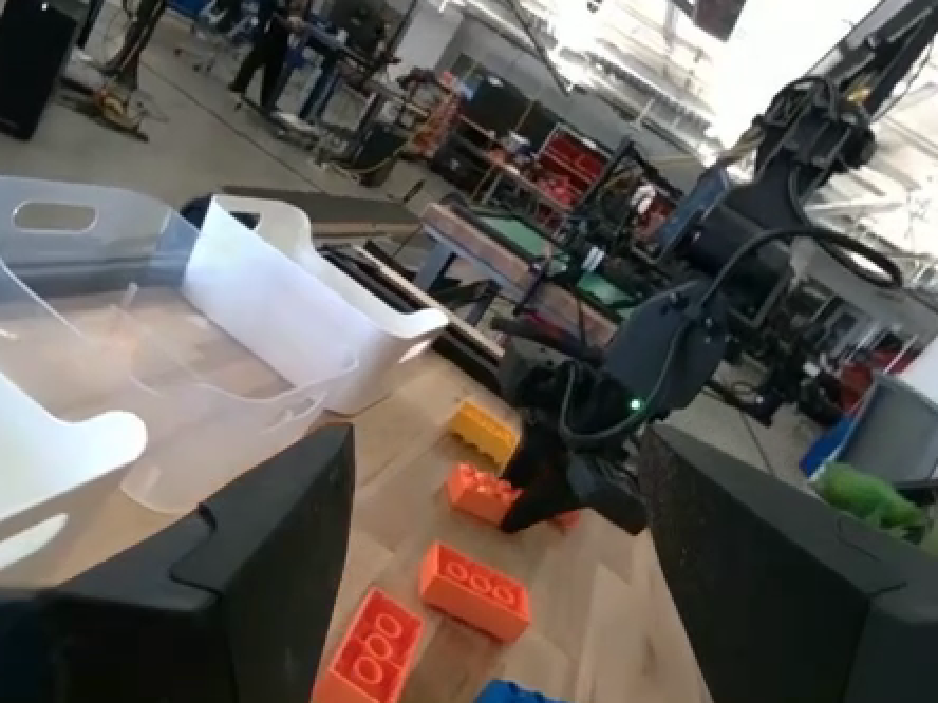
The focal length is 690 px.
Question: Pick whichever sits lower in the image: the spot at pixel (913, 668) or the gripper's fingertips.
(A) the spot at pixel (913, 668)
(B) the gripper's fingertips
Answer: A

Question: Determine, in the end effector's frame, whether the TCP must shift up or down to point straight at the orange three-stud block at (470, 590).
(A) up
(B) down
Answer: B

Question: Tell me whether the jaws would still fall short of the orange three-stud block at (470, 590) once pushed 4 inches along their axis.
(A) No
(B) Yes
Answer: B

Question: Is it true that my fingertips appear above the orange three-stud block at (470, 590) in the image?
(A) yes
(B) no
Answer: A

